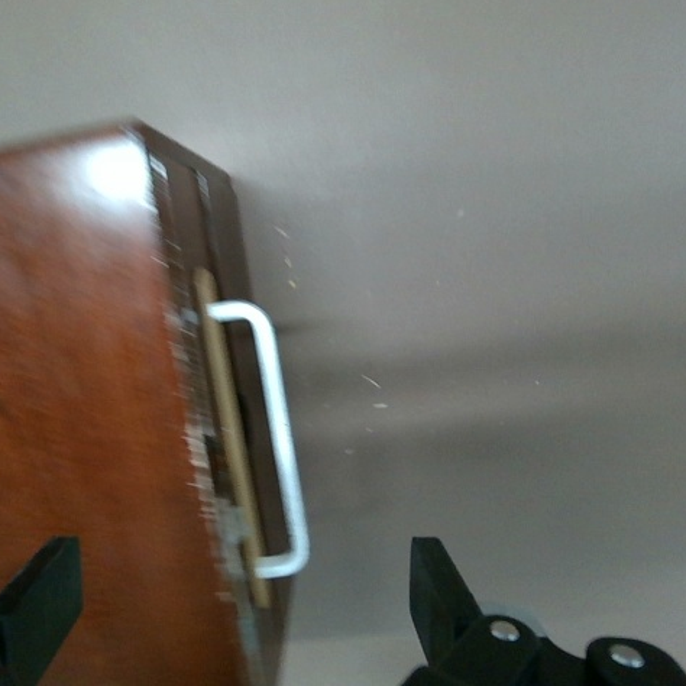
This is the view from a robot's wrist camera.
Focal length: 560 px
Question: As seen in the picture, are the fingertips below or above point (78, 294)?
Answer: below

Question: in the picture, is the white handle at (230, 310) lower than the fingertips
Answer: no

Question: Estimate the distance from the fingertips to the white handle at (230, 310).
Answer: 166mm

